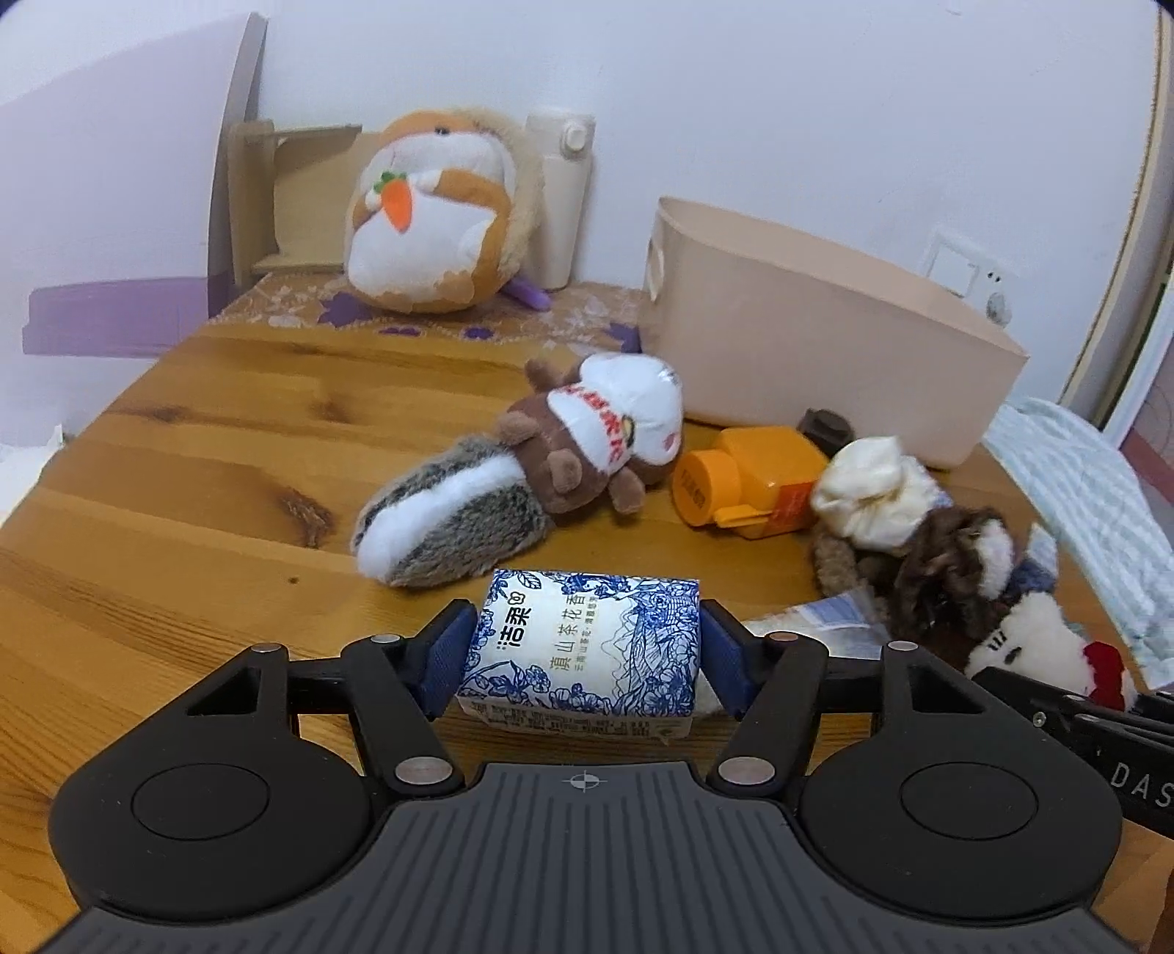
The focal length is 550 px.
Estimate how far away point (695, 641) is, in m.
0.126
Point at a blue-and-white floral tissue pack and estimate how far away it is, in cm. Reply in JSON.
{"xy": [588, 654], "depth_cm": 12.6}
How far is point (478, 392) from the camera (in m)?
0.337
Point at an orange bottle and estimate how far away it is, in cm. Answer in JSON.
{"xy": [752, 485], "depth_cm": 25.0}
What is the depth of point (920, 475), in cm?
23.2
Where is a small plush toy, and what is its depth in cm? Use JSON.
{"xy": [446, 203], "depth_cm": 34.9}
